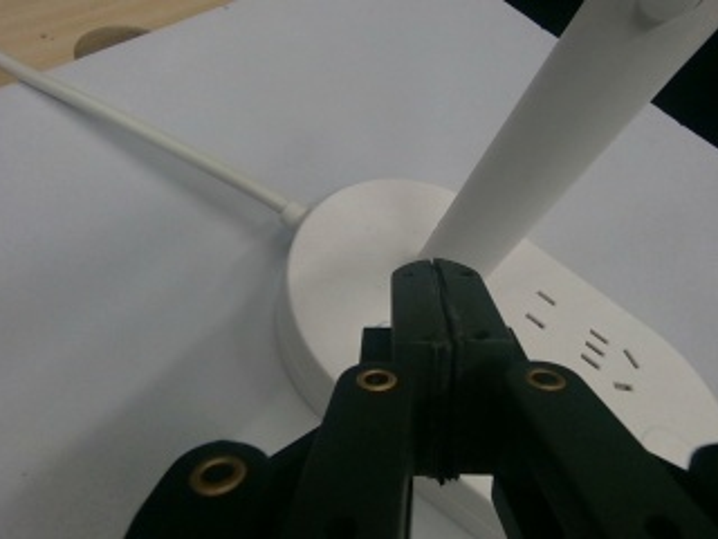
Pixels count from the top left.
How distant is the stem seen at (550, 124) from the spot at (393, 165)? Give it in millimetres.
146 mm
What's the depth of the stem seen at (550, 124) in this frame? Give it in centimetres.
10.0 cm
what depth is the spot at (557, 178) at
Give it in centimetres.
10.9 cm
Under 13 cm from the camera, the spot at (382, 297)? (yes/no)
No
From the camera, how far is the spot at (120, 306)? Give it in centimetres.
17.0 cm
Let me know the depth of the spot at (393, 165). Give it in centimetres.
24.3 cm
